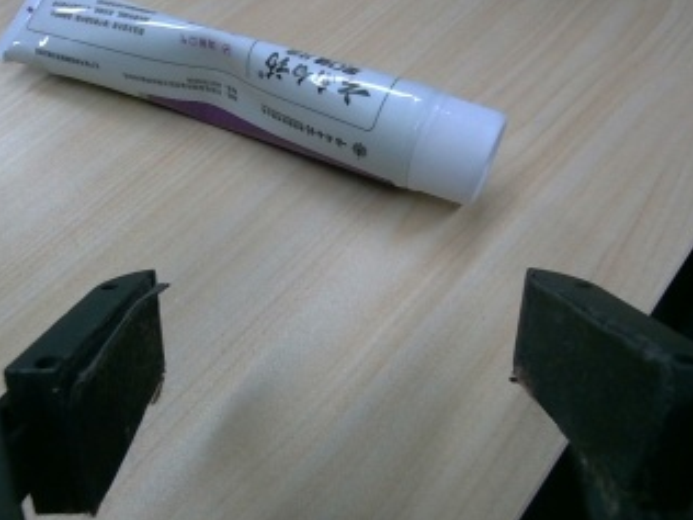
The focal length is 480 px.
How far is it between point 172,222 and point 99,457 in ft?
0.313

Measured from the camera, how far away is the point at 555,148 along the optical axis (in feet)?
0.530

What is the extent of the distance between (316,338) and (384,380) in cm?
2.1

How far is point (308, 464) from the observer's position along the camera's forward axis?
11.7cm

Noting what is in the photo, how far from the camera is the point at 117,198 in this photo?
156mm

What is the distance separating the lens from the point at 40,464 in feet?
0.202

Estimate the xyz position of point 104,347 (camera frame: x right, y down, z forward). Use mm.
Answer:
(-37, 13, 69)

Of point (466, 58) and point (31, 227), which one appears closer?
point (31, 227)

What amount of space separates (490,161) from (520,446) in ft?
0.236

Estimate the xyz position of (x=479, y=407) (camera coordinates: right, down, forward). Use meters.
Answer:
(0.033, 0.037, 0.123)

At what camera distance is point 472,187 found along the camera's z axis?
0.132 meters

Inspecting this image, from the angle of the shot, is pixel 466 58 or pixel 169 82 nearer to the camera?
pixel 169 82

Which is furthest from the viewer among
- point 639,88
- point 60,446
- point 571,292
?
point 639,88

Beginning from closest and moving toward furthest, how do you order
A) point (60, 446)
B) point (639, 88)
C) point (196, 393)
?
point (60, 446), point (196, 393), point (639, 88)

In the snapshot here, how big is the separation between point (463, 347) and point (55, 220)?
13.6 centimetres

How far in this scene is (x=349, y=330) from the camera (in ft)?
0.436

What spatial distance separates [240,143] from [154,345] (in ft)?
0.314

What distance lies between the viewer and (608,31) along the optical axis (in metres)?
0.187

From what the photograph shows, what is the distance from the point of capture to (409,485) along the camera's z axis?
0.114 m

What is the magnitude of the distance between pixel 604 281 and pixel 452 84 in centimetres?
8.6

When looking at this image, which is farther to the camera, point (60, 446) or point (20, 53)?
point (20, 53)

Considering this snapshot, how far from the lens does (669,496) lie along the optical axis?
67 mm

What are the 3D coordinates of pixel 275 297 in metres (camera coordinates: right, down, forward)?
(-0.021, 0.011, 0.138)
